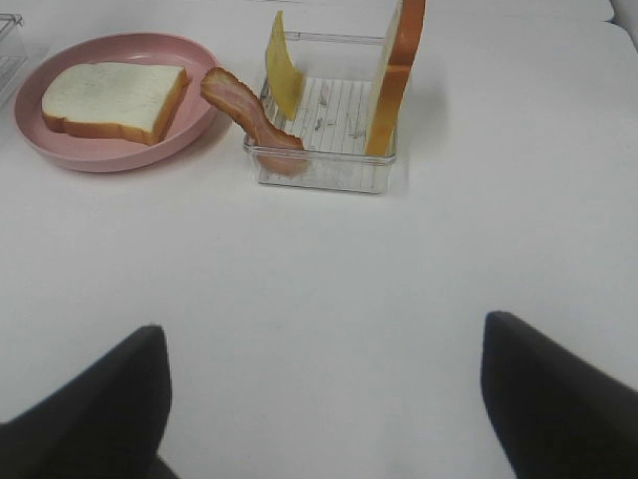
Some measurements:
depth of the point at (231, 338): 39.0 cm
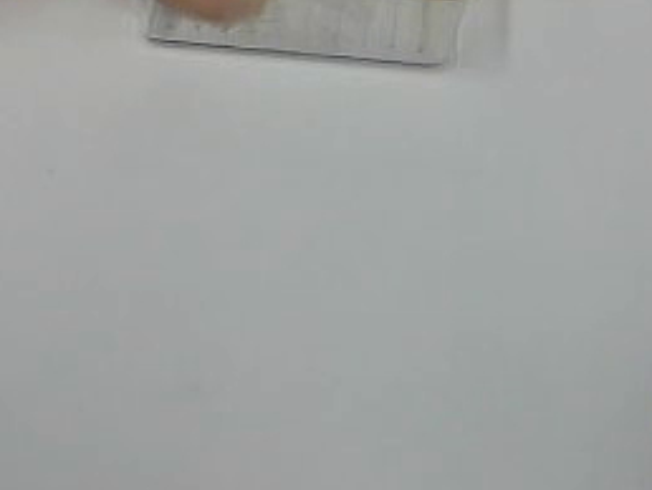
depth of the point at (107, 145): 45.2 cm
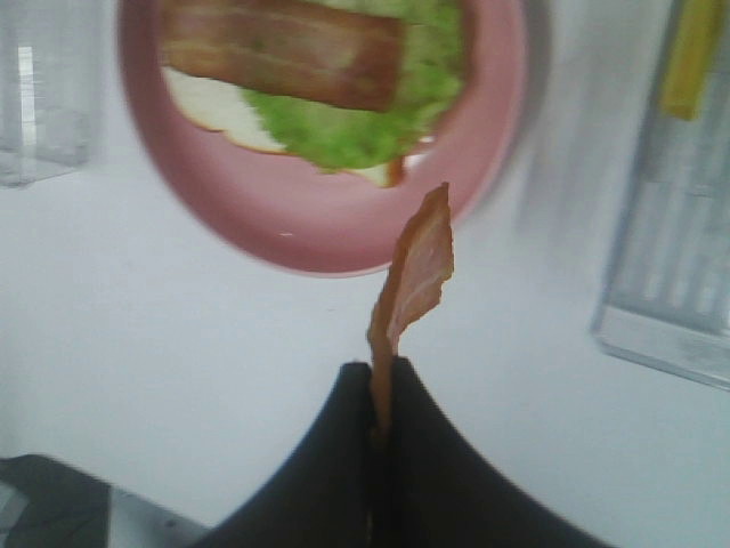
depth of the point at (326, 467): 7.9 cm
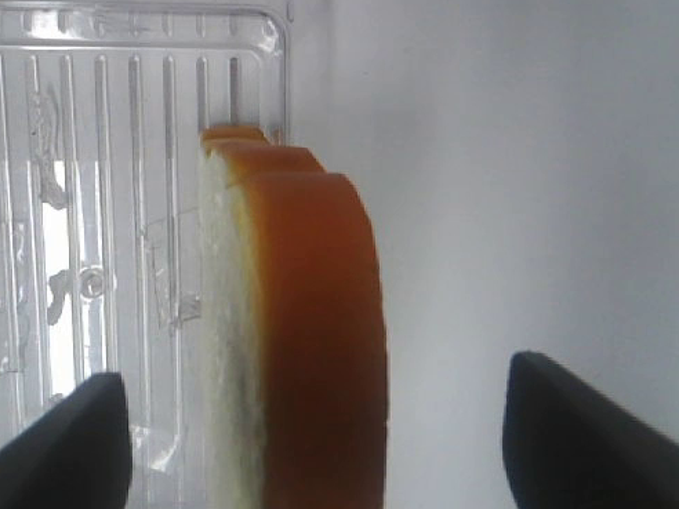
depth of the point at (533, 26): 23.6 cm
